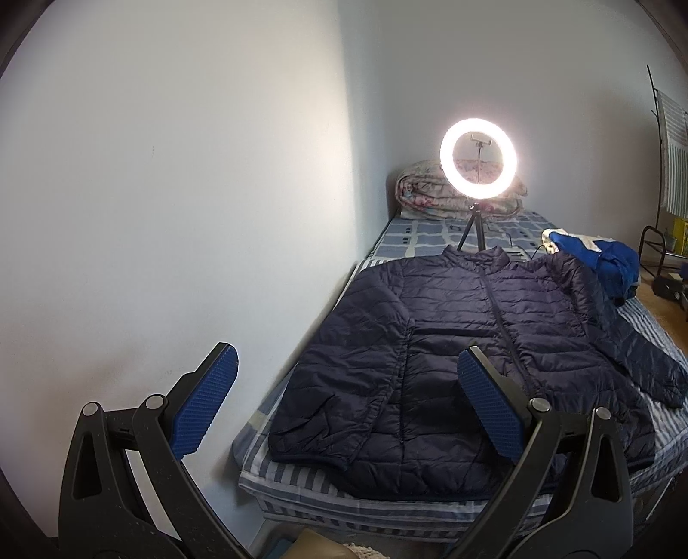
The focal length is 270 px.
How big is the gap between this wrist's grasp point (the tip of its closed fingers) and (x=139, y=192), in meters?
0.222

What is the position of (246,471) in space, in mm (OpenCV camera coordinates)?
(-130, 266, 263)

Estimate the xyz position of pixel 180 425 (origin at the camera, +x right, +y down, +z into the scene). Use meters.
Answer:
(-0.052, 0.049, 0.062)

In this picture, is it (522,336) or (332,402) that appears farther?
(522,336)

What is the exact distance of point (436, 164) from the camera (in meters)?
1.305

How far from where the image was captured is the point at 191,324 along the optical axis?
267 millimetres

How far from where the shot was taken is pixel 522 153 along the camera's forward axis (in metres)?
1.351

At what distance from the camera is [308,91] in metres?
0.476

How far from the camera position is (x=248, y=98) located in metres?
0.308

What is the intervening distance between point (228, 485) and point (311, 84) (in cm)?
77.9

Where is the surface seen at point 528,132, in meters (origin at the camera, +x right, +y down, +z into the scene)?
(1.230, -0.931, 1.266)

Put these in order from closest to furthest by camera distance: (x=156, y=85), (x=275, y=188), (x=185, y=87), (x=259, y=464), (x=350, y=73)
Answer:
(x=156, y=85) < (x=185, y=87) < (x=259, y=464) < (x=275, y=188) < (x=350, y=73)

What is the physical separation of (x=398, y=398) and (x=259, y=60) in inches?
22.60

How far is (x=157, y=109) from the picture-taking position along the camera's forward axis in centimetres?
17.3

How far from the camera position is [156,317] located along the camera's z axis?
8.57 inches

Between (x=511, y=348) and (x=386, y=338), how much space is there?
0.249 metres

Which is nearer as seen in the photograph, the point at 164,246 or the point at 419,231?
the point at 164,246

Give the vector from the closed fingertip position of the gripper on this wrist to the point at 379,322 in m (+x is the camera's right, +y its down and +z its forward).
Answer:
(0.071, 0.065, 0.390)

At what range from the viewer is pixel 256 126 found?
342 millimetres

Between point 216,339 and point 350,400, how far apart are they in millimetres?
204

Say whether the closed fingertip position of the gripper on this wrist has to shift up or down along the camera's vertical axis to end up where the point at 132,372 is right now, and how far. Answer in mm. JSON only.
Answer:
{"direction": "down", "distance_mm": 60}

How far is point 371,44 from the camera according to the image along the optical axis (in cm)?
96.9

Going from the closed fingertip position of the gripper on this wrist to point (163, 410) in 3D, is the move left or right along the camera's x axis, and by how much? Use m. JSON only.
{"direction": "left", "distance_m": 0.059}

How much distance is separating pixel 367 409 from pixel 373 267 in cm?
48.5

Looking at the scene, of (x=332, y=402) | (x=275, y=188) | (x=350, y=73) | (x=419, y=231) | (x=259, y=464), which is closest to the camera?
(x=259, y=464)

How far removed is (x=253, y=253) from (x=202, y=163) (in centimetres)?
15.6

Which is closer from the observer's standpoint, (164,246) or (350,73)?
(164,246)
